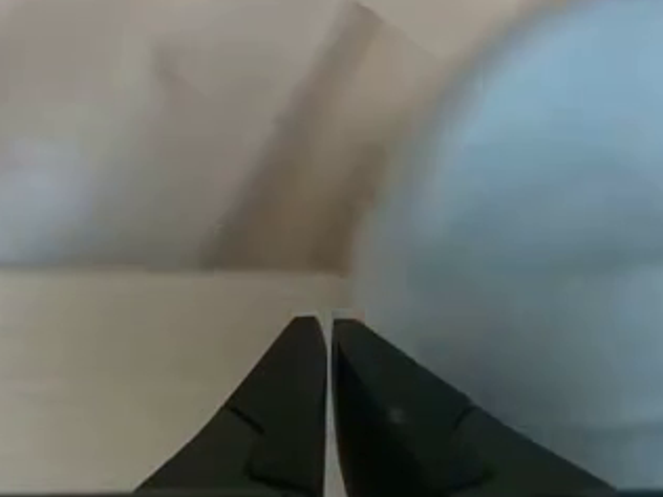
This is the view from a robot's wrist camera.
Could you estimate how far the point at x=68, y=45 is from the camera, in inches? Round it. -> The point at x=68, y=45 sits about 7 in away.
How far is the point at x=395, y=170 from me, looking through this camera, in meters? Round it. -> 0.19 m.
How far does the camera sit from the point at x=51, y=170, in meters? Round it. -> Roughly 0.16 m from the viewpoint.
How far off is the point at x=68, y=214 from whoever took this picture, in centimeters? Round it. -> Maybe 16 cm.
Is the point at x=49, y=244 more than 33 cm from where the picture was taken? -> No.
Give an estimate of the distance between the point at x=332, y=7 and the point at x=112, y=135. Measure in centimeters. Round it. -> approx 7 cm
